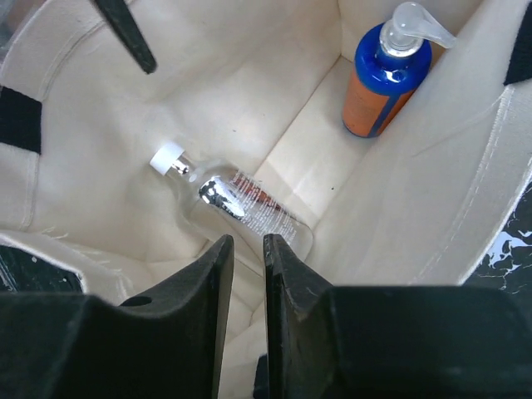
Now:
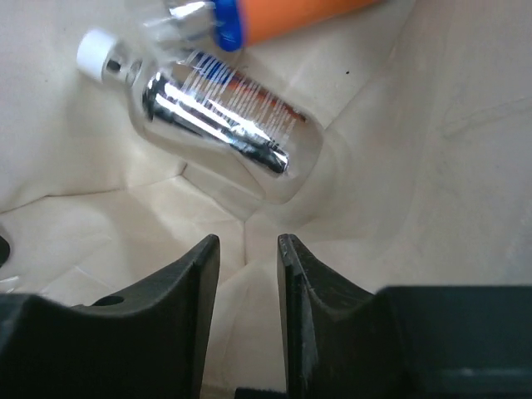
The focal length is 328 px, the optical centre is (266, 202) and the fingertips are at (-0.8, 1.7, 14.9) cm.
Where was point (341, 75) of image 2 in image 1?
[328, 189]
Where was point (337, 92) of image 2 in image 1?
[325, 201]
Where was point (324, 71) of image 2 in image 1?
[317, 186]
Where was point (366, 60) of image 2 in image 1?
[346, 183]
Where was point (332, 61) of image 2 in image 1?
[323, 180]
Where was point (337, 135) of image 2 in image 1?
[322, 231]
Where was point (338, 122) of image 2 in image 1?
[323, 222]
